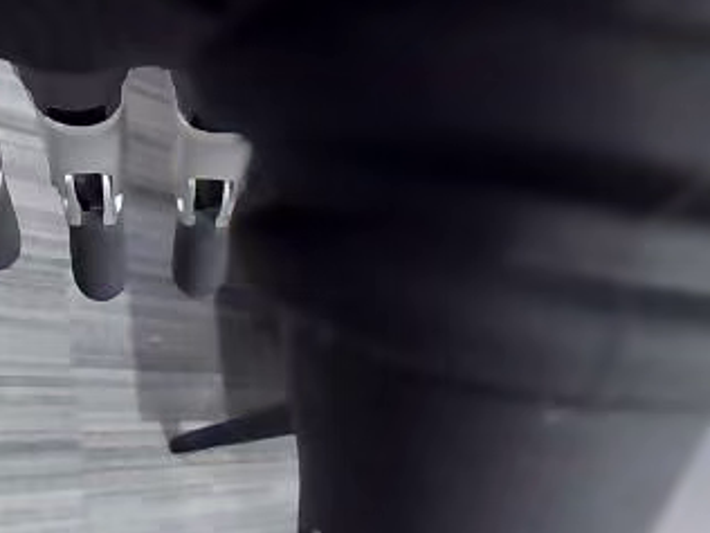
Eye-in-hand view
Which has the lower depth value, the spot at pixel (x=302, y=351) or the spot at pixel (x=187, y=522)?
spot at pixel (x=302, y=351)

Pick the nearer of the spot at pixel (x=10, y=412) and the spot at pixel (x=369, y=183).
spot at pixel (x=369, y=183)

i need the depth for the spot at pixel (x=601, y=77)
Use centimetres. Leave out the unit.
5.2

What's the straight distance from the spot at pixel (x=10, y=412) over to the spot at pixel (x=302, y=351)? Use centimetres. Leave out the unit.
64.6

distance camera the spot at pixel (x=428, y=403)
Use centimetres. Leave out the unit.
5.7

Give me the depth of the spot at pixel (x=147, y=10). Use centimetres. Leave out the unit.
6.4

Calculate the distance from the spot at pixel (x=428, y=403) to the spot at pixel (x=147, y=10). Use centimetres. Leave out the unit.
4.3

